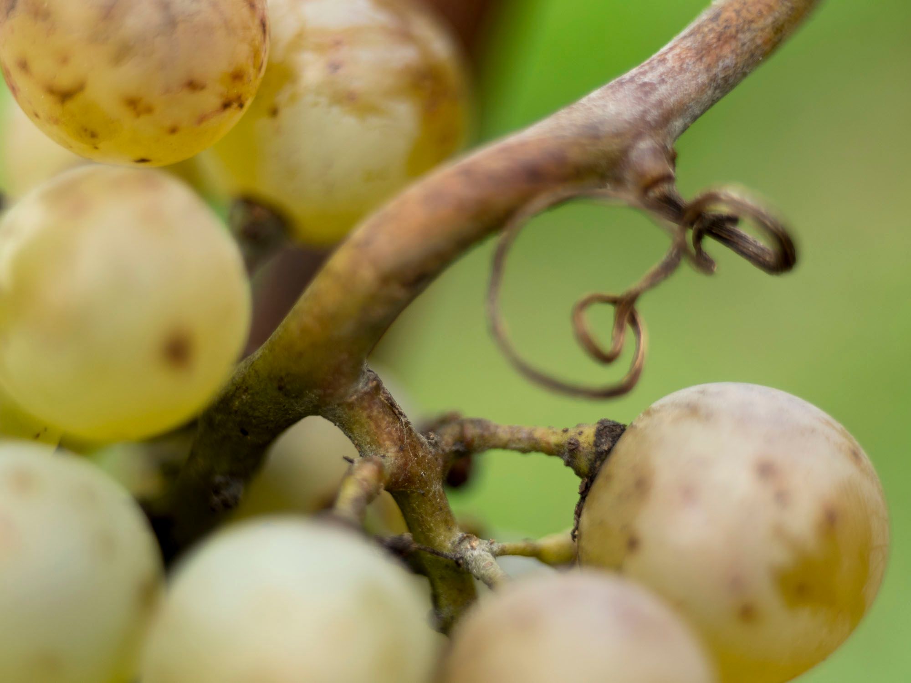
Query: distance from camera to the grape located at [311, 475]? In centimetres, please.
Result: 8.2 cm.
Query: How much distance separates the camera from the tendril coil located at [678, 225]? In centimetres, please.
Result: 6.7 cm.
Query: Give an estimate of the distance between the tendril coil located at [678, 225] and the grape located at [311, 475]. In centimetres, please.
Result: 2.8 cm.
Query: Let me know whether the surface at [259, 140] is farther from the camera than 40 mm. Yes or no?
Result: Yes.
